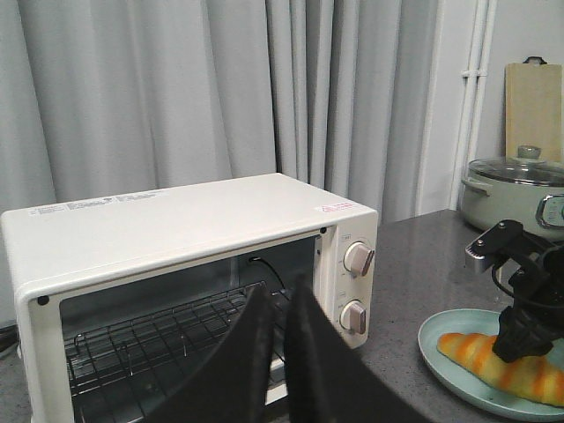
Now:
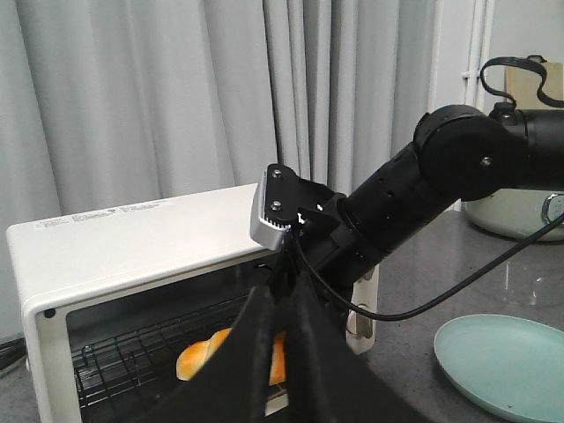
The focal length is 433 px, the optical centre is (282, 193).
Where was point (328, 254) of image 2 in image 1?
moved
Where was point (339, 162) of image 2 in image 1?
[337, 158]
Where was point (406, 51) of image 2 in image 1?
[407, 49]
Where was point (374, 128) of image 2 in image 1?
[373, 125]
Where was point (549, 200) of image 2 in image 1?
[544, 201]
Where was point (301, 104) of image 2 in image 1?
[301, 99]
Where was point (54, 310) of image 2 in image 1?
[47, 297]
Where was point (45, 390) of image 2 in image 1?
[37, 377]
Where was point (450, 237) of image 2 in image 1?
[445, 236]
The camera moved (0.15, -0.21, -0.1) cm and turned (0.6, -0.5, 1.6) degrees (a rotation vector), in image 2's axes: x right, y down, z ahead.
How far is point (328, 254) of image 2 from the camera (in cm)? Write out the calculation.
Same point in image 1: it moved, so can't triangulate
Depth by eye ~ 33.3 cm
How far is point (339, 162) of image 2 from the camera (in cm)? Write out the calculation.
Same point in image 1: (337, 158)
Lens distortion: small
Corrected for the turn = (337, 158) rotated by (-0.6, 0.5, -1.6) degrees = (340, 161)
Parallax in x = 340 - 339 = 1 px, too small to triangulate
Depth by eye ~ 92.9 cm
